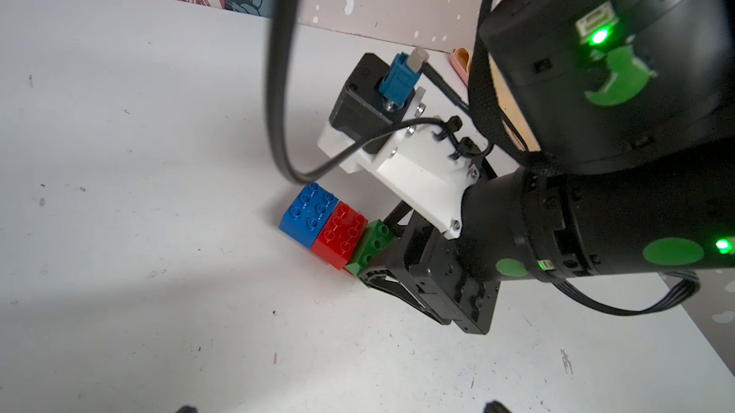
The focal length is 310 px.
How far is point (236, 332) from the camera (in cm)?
23.1
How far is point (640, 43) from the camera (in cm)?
8.0
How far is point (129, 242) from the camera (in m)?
0.231
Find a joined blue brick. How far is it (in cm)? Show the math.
Pixel: (307, 214)
Endpoints: (292, 237), (324, 190)
Span in the image = √((324 - 292)² + (237 - 190)²) = 57 px
True span ≈ 4.9 cm
Depth = focal length · true span / span in the image = 310 · 4.9 / 57 = 26.6 cm
